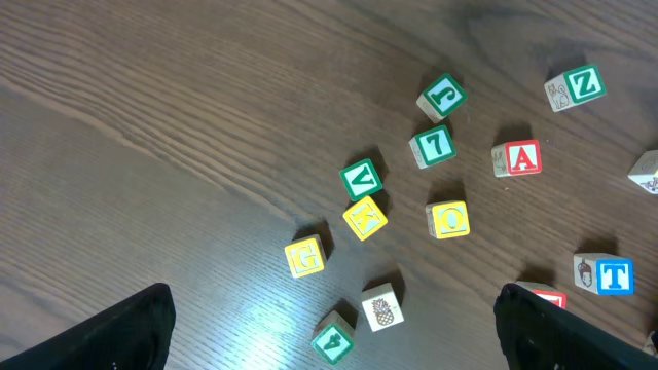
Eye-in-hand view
Tell me the sideways offset of the yellow cube seen at (364, 217) relative to the end effector. 3.0 cm right.
how far forward must the claw go to be level with the yellow cube seen at (364, 217) 18.6 cm.
